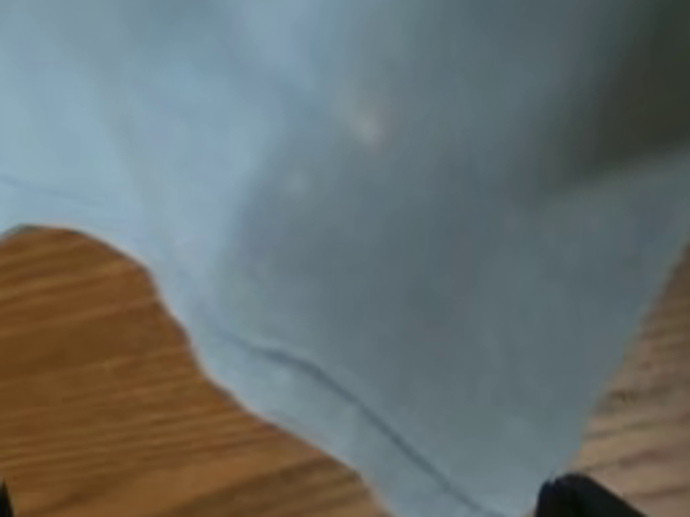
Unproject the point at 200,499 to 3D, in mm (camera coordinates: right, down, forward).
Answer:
(-34, 57, 208)

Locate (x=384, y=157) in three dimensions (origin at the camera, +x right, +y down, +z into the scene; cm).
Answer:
(0.7, -1.9, 15.9)

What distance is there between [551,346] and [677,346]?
2.2 centimetres

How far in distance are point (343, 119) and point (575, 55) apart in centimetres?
4.1

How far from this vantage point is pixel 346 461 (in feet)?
0.635

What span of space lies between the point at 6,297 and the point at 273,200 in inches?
2.80

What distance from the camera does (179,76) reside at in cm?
16.0

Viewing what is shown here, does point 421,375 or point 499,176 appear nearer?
point 499,176

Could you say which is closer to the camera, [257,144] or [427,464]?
[257,144]

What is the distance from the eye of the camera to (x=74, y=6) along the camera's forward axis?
0.518 ft

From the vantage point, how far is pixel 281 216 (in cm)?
16.9

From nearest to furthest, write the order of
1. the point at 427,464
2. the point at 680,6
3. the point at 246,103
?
1. the point at 680,6
2. the point at 246,103
3. the point at 427,464

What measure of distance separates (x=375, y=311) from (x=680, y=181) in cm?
6.0

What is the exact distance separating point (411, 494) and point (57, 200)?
3.85 inches

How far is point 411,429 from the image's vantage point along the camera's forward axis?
0.609 feet

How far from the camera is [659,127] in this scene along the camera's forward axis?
5.77 inches

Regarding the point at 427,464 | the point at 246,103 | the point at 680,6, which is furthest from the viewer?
the point at 427,464

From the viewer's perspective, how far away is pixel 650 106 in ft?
0.476

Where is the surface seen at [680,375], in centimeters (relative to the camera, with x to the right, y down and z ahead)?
(6.1, 2.1, 16.7)

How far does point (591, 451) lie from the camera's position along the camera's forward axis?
17.9cm

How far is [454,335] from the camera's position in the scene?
173 millimetres

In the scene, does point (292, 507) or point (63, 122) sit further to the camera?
point (292, 507)
